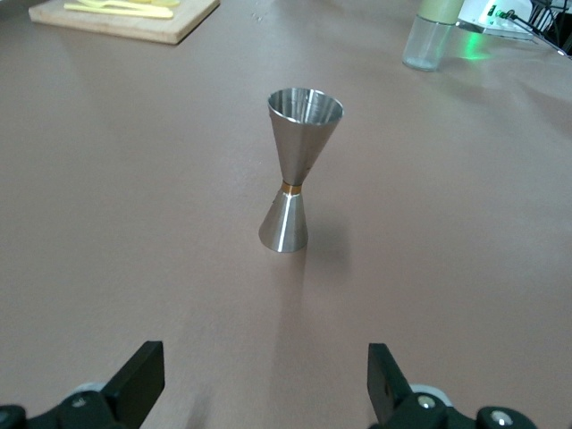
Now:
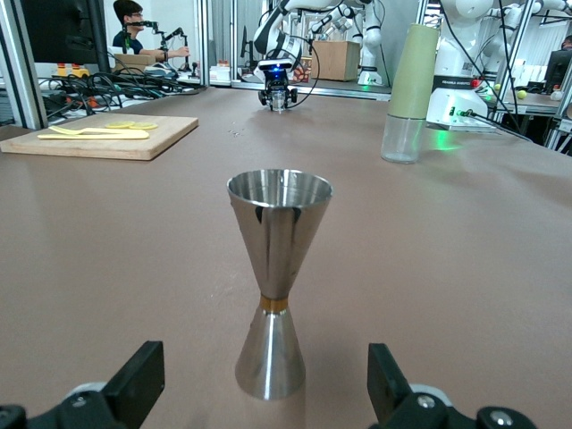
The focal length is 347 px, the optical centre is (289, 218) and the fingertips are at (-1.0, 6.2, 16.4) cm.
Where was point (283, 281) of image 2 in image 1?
[300, 173]
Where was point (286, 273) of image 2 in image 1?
[303, 168]
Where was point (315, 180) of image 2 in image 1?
[332, 102]
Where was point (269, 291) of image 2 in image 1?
[290, 180]
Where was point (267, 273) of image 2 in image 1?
[289, 167]
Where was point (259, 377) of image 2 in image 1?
[276, 237]
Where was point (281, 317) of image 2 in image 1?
[296, 198]
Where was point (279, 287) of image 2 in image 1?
[296, 177]
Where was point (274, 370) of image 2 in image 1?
[287, 233]
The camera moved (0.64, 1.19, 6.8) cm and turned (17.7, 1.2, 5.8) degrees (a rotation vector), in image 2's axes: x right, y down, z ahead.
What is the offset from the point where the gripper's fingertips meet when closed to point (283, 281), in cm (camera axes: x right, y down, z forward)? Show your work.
Match in image 1: (300, 173)
Lens distortion: small
With the camera's turn undone = (300, 173) rotated by (-17.7, -1.2, -5.8) degrees = (294, 280)
Disparity in x = 294 − 283 = 11 px
Pixels from centre = 294 − 289 = 5 px
Depth = (focal length × move right − pixels from centre × move ahead) ÷ disparity = (347 × 0.64 − 5 × 6.8) ÷ 11 = (222.08 − 34) ÷ 11 = 188.08 ÷ 11 = 17.1 cm
Right of the camera = (x − centre x) × depth ÷ focal length = (283 − 289) × 17.1 ÷ 347 = -0.3 cm
Down from the camera = (y − centre y) × depth ÷ focal length = (281 − 218) × 17.1 ÷ 347 = 3.1 cm
From the fingertips = (right, down, depth) − fingertips = (-0.3, 3.1, 17.1) − (-1.0, 6.2, 16.4) = (0.7, -3.1, 0.7) cm
Would closing now pinch that exact spot? no
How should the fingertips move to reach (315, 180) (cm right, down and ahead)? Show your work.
Match in image 1: (332, 102)
Lens distortion: small
With the camera's turn undone = (332, 102) rotated by (-17.7, -1.2, -5.8) degrees = (317, 210)
Disparity in y = 210 − 180 = 30 px
Pixels from centre = 210 − 218 = -8 px
Depth = (focal length × move down − pixels from centre × move ahead) ÷ disparity = (347 × 1.19 − (-8) × 6.8) ÷ 30 = (412.93 − (-54.4)) ÷ 30 = 467.33 ÷ 30 = 15.6 cm
Right of the camera = (x − centre x) × depth ÷ focal length = (315 − 289) × 15.6 ÷ 347 = 1.2 cm
Down from the camera = (y − centre y) × depth ÷ focal length = (180 − 218) × 15.6 ÷ 347 = -1.7 cm
From the fingertips = (right, down, depth) − fingertips = (1.2, -1.7, 15.6) − (-1.0, 6.2, 16.4) = (2.2, -7.9, -0.8) cm
Would closing now pinch that exact spot? no
